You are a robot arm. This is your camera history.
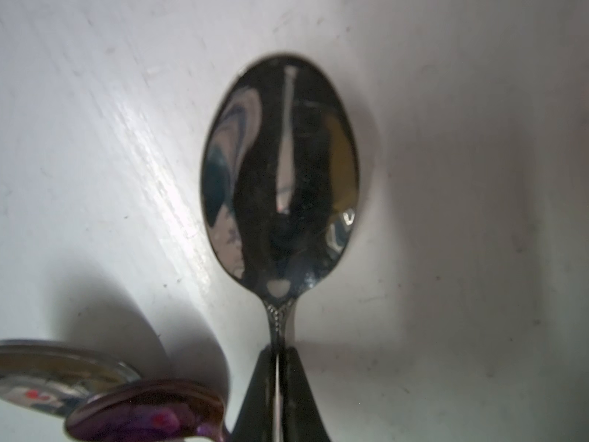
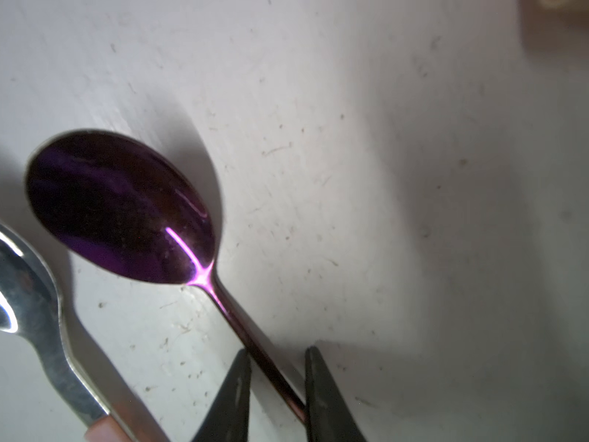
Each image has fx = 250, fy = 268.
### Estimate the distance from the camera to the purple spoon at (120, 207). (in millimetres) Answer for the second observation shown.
65 millimetres

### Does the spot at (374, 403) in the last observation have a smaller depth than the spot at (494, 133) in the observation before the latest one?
no

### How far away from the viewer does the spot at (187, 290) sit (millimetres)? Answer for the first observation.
73 millimetres

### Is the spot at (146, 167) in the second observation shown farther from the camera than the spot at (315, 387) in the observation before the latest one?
no

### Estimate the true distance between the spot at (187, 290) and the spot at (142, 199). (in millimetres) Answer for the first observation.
28 millimetres

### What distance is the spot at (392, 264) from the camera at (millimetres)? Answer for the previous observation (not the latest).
77 millimetres

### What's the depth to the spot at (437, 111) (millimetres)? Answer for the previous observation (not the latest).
66 millimetres

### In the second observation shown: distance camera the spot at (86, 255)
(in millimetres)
68 millimetres

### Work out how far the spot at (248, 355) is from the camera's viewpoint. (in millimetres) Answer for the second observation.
84 millimetres

